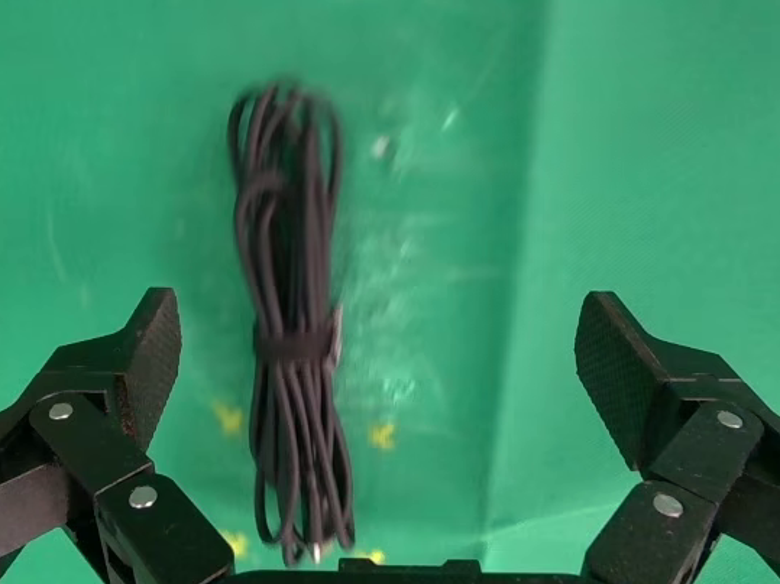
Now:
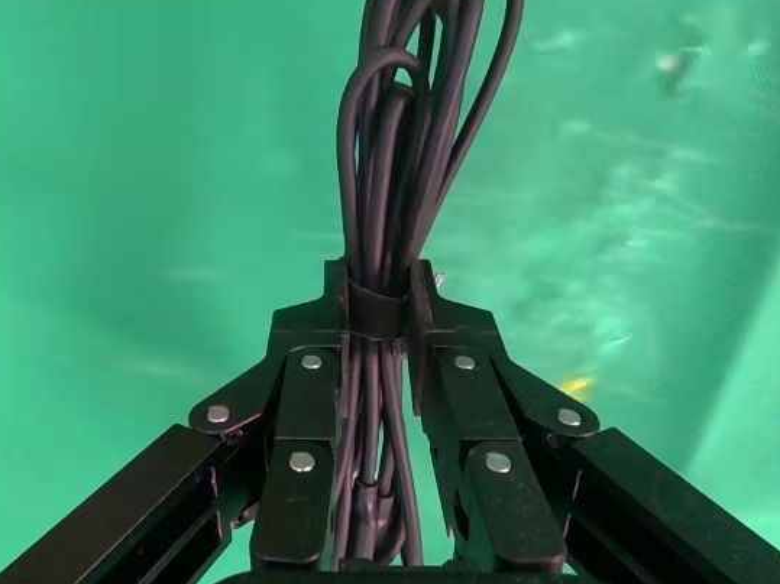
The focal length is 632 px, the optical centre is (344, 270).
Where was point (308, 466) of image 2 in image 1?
on the gripper
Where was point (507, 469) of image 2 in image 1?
on the gripper
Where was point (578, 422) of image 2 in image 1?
on the gripper
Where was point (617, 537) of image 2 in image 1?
on the gripper
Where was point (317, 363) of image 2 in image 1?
on the gripper
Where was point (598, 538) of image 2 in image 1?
on the gripper
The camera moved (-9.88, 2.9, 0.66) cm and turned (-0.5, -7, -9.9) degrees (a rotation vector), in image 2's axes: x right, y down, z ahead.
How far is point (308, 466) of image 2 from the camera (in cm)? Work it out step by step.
In image 1: it moves with the camera, so can't triangulate
Depth ≈ 9.3 cm
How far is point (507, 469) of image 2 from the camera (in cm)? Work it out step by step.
In image 1: it moves with the camera, so can't triangulate
Depth ≈ 9.1 cm
